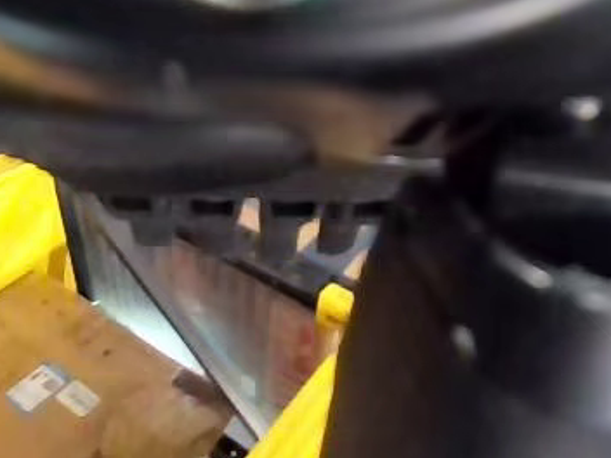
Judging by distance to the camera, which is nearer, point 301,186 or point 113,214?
point 301,186

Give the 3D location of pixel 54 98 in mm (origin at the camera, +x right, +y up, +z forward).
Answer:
(-24, 12, 49)

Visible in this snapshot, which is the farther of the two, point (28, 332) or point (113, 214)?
point (28, 332)

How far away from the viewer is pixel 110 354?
56.4 cm

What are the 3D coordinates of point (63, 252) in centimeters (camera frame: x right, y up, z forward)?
(-33.8, -3.3, 69.3)

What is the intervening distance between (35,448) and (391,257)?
545 millimetres

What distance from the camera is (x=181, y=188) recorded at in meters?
0.070

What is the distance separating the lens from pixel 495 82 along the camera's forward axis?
1.95 inches

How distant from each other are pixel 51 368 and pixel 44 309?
0.095 meters

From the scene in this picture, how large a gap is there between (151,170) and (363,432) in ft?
0.137

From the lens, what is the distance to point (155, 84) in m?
0.048

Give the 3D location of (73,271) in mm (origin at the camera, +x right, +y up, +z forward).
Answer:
(-322, -59, 688)

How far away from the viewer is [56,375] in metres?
0.539

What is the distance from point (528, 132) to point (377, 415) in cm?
3.4

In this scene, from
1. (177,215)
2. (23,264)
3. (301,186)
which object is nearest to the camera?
(301,186)

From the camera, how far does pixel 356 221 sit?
89 mm

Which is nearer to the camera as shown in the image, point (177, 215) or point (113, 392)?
point (177, 215)

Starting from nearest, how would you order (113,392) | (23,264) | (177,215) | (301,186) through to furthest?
(301,186), (177,215), (113,392), (23,264)

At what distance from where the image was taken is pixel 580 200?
5.4 cm

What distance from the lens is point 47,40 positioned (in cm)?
4.4

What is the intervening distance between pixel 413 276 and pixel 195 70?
0.101 ft

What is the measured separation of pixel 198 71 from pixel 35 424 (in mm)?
566

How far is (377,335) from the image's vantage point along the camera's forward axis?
0.062 m
